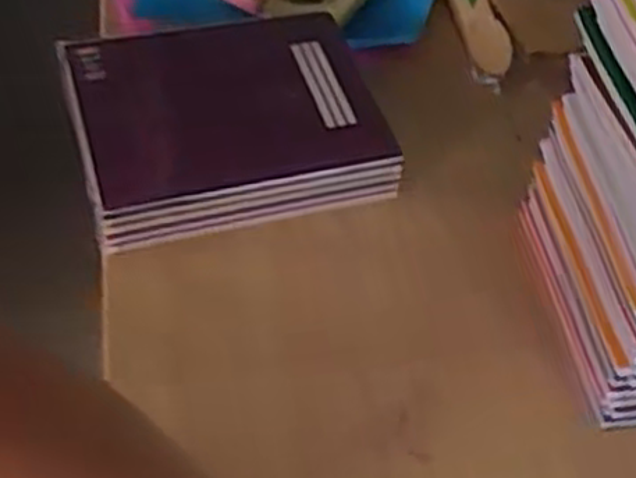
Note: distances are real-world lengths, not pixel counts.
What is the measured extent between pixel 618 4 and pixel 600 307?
221 mm

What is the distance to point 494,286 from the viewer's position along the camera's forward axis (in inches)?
32.99

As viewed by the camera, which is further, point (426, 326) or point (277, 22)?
point (277, 22)

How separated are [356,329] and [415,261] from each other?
0.09 m

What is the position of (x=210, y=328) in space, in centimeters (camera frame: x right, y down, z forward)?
(-8.7, 7.3, 82.2)

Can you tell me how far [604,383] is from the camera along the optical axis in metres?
0.74

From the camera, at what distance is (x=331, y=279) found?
85.9 centimetres

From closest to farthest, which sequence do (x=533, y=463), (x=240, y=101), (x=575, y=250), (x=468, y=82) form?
1. (x=533, y=463)
2. (x=575, y=250)
3. (x=240, y=101)
4. (x=468, y=82)

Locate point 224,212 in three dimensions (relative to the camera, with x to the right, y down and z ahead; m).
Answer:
(-0.080, -0.023, 0.864)

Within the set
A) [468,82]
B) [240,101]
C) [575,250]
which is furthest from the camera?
[468,82]

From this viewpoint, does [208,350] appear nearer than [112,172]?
Yes

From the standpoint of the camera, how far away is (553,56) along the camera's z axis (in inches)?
40.72

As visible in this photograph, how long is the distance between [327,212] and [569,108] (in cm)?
23.0

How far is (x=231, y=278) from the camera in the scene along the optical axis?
84.9 cm

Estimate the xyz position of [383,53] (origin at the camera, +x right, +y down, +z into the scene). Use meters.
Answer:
(0.067, -0.189, 1.026)

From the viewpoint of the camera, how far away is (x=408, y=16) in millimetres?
1065

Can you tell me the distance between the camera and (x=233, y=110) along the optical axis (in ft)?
3.04

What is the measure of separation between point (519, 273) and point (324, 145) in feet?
0.66

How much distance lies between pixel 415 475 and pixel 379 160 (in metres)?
0.27

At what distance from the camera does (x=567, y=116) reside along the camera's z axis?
80.0 cm

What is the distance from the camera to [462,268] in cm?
85.7

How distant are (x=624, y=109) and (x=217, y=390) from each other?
1.228 feet
